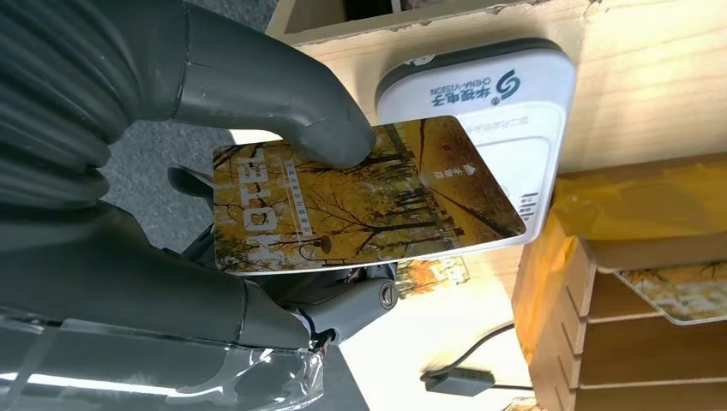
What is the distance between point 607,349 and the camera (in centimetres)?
22.3

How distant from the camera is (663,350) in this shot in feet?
0.716

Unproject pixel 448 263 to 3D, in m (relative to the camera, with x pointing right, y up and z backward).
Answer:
(0.069, -0.042, -0.294)

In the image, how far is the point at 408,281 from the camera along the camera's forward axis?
312mm

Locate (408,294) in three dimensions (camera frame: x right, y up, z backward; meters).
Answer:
(0.041, -0.075, -0.329)

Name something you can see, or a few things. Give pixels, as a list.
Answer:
- yellow tree-print card (360,201)

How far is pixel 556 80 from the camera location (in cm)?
15.7

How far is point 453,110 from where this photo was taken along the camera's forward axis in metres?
0.163

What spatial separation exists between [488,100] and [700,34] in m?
0.113

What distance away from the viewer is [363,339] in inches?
15.89

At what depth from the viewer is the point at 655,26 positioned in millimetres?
171

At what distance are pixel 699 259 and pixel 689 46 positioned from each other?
0.105 meters

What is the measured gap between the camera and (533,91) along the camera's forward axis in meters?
0.159
